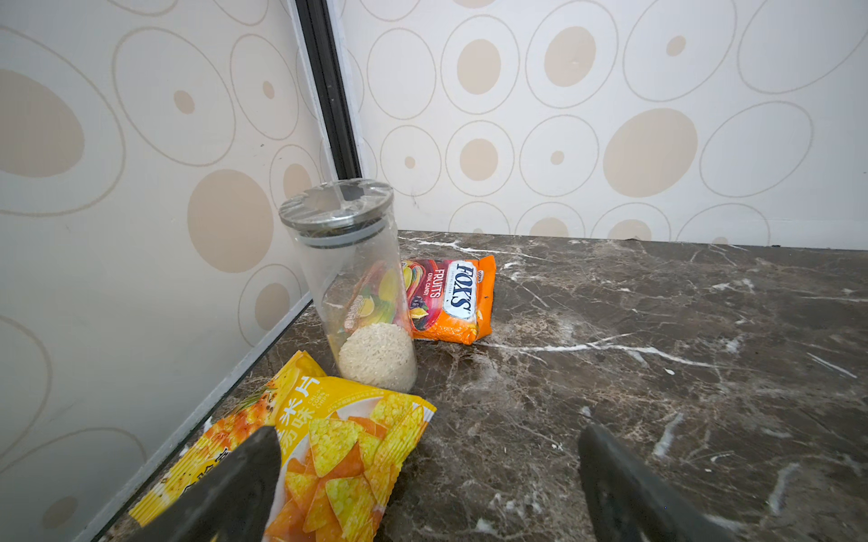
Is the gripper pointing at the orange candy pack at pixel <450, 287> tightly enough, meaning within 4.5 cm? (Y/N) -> N.
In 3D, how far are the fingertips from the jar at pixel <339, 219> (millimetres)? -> 111
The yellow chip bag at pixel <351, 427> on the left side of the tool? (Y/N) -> Y.
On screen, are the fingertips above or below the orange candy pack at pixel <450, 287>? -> Below.
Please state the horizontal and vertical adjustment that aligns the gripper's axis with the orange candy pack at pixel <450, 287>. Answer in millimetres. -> right by 21, down by 67
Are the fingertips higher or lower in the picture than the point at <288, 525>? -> Higher.
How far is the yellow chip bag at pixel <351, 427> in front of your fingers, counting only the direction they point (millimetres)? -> 64
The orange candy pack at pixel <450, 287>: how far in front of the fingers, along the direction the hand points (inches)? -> 8.3
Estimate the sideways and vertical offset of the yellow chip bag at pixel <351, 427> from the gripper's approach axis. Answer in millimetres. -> left by 49, down by 78
